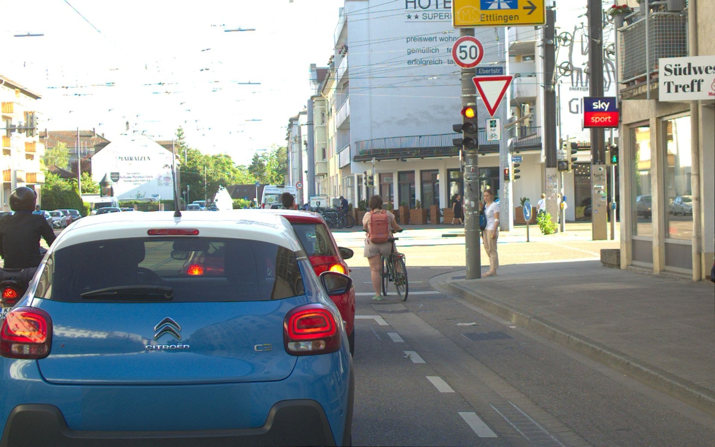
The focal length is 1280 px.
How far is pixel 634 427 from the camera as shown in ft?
28.2

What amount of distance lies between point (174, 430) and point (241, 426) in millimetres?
295

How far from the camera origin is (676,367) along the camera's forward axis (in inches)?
415

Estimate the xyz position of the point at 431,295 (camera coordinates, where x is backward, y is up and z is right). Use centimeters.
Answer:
(-2086, -125, 125)

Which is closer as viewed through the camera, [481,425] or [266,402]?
[266,402]

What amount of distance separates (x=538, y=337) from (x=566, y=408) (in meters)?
4.96

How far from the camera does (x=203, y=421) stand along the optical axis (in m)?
5.54

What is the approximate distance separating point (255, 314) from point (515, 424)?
383 cm

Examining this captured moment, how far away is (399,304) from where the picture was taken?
65.1 feet

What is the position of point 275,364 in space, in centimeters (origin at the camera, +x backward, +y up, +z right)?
(-565, -64, -35)

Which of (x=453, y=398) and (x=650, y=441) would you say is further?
(x=453, y=398)

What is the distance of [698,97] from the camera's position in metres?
17.7

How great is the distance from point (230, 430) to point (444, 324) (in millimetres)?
11042

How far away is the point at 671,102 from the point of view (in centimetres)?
1774

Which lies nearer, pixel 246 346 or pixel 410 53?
pixel 246 346

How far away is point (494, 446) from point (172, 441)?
3.14 metres

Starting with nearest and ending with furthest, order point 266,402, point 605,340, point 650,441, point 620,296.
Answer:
point 266,402 < point 650,441 < point 605,340 < point 620,296

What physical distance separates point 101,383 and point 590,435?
4.00 m

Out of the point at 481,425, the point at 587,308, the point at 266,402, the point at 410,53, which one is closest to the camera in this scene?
the point at 266,402

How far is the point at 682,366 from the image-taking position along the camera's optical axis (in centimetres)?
1058

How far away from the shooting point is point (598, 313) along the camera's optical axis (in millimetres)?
15447

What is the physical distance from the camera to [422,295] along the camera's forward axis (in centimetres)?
2090

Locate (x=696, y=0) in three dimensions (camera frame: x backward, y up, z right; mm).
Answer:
(-19056, 3234, 5095)
